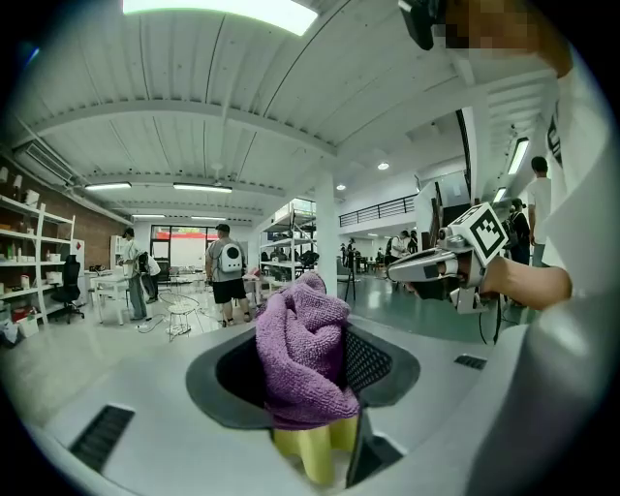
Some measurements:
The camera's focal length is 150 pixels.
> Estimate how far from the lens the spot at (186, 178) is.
231.0 cm
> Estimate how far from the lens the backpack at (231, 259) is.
188.2 cm
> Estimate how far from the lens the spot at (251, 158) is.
220.2 cm
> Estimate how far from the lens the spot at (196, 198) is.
338.3 cm
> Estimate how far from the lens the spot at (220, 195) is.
347.4 cm
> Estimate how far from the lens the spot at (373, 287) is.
333.3 cm
